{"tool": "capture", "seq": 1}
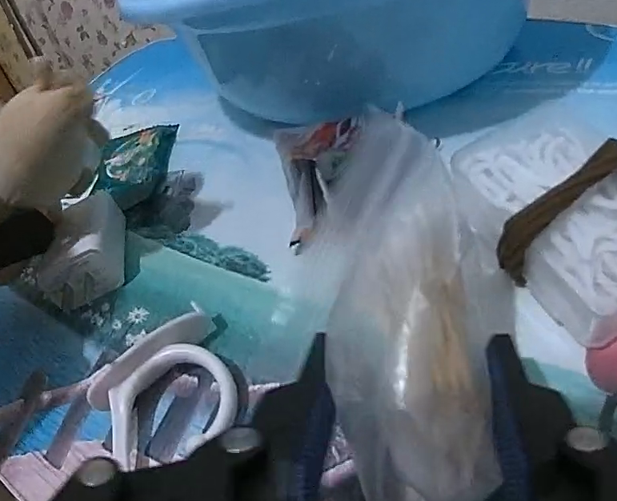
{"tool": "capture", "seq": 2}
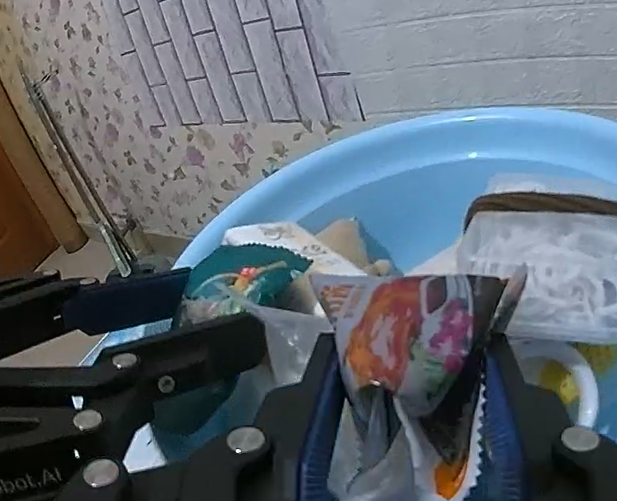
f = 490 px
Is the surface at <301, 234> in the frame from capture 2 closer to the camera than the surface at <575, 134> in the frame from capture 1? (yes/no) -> No.
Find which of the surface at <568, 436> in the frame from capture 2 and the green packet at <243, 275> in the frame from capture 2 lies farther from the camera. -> green packet at <243, 275> in the frame from capture 2
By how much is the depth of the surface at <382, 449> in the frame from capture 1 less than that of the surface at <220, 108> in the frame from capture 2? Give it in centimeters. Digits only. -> 93.8
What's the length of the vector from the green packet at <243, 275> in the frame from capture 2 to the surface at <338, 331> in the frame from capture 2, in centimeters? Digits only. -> 7.6
